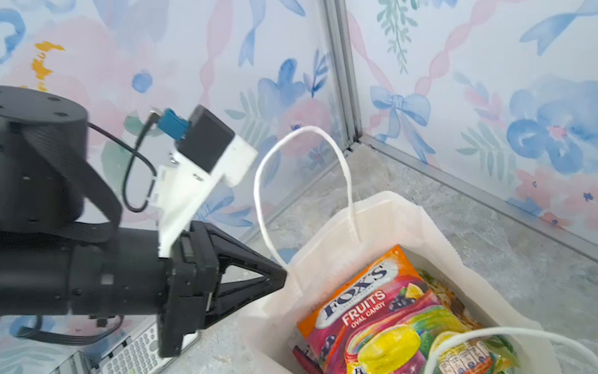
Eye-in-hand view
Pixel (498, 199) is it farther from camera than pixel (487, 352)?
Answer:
Yes
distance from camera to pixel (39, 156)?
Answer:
164 mm
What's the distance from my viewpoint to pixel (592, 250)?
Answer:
507 mm
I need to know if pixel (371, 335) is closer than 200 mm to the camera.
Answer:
No
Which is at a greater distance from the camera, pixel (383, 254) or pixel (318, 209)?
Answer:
Pixel (318, 209)
